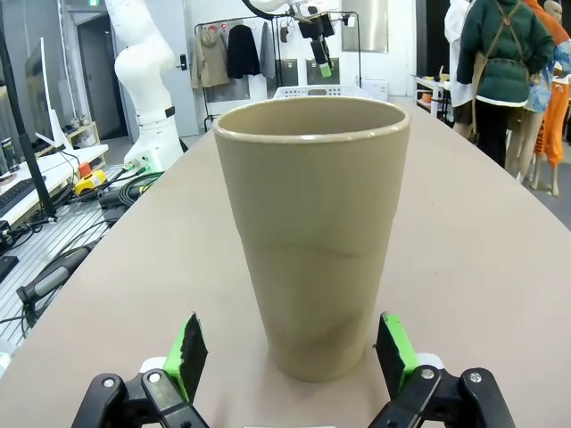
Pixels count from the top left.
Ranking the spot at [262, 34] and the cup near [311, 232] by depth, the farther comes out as the spot at [262, 34].
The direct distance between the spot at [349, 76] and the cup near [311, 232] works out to 156 inches.
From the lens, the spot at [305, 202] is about 5 inches away.
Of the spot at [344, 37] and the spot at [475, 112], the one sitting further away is the spot at [344, 37].
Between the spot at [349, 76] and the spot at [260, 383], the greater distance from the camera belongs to the spot at [349, 76].
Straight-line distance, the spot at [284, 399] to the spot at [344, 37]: 156 inches.
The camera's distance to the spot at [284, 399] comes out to 7 inches.
